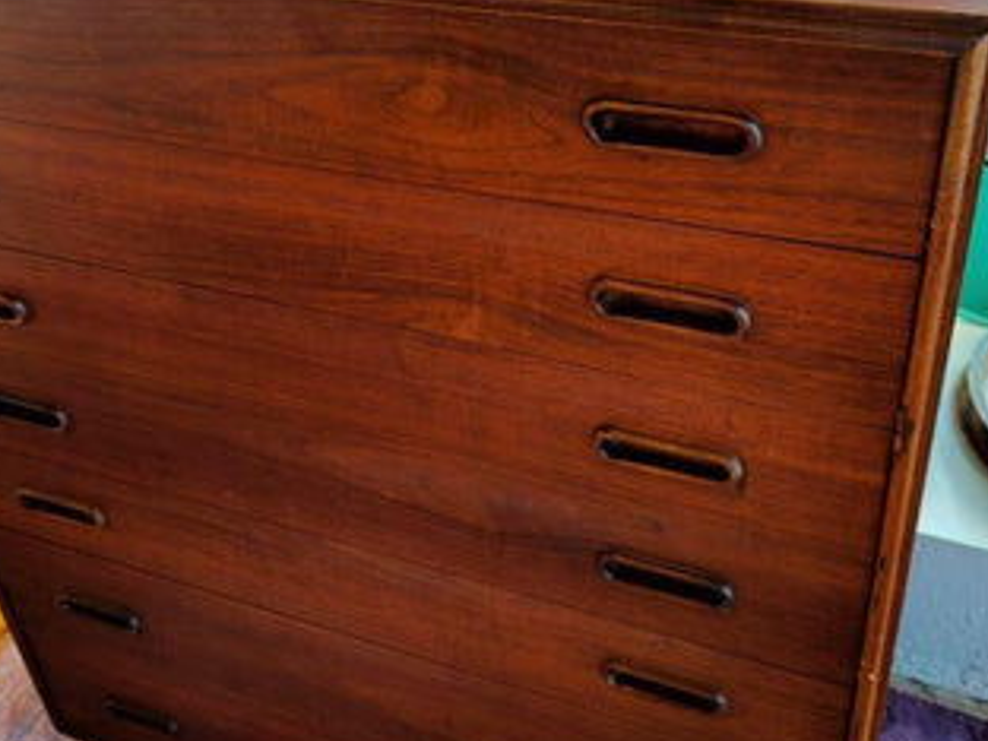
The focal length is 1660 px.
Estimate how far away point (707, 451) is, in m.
1.206
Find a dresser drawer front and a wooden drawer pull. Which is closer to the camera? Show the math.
Dresser drawer front: pixel (410, 286), depth ~ 123.6 cm
Wooden drawer pull: pixel (672, 128), depth ~ 106.5 cm
Comparison: 106.5 < 123.6
Closer: wooden drawer pull
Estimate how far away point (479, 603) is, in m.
1.423
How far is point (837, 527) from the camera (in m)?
1.196
